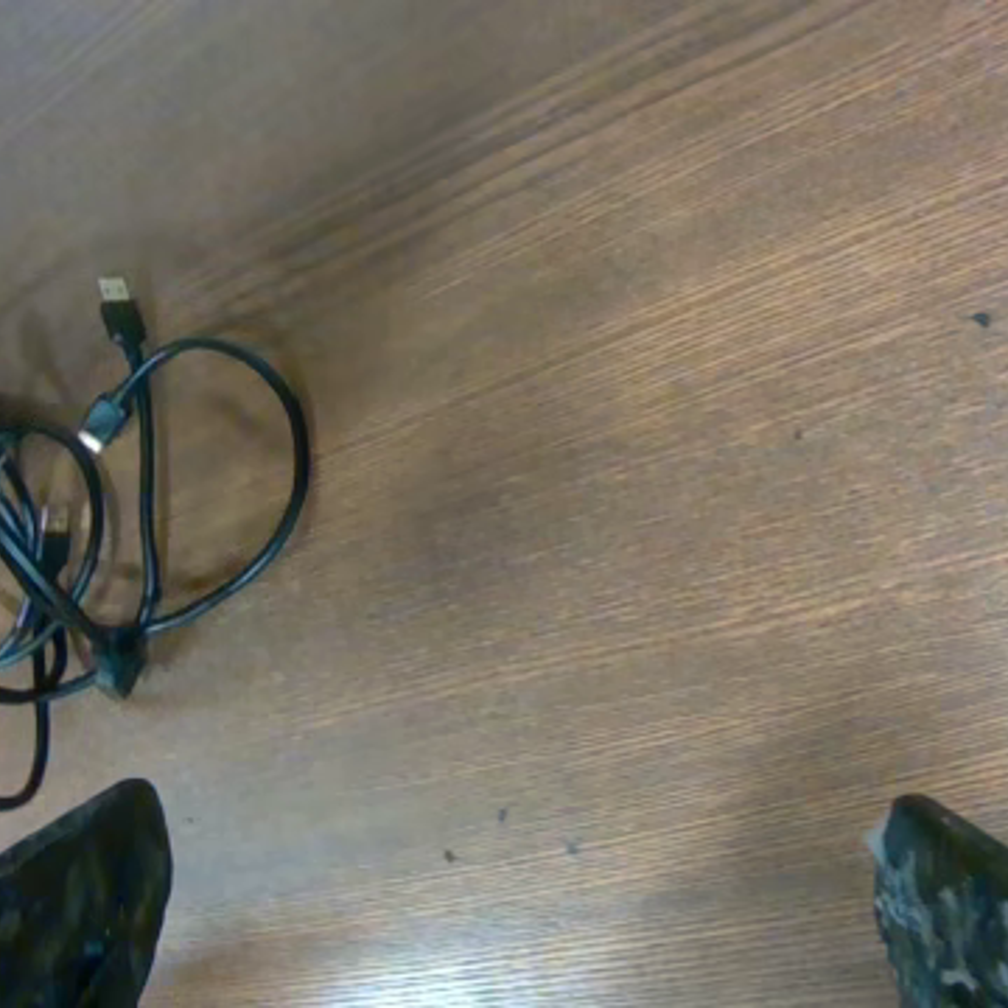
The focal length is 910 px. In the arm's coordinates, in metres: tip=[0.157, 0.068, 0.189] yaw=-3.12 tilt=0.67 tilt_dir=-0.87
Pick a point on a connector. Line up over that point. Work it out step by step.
Connector: at (105, 418)
Going straight down, the gripper lands at: (831, 665)
Gap right in the image ≈ -0.323 m
Gap up in the image ≈ 0.098 m
Image right, in the arm's axes = (cos(yaw), sin(yaw)) = (cos(-3.12), sin(-3.12)) = (-1.000, -0.022)
Image up, in the arm's axes = (-sin(yaw), cos(yaw)) = (0.022, -1.000)
Move = gap right * image right + gap up * image up = -0.323 * (-1.000, -0.022) + 0.098 * (0.022, -1.000) = (0.325, -0.091) m
Goal = tip + move = (0.157, 0.068) + (0.325, -0.091) = (0.482, -0.023) m
Distance to move = sqrt(0.325^2 + (-0.091)^2) = 0.337 m
Lined up to begin with (within 0.02 m)? 0.337 >= 0.02, so no
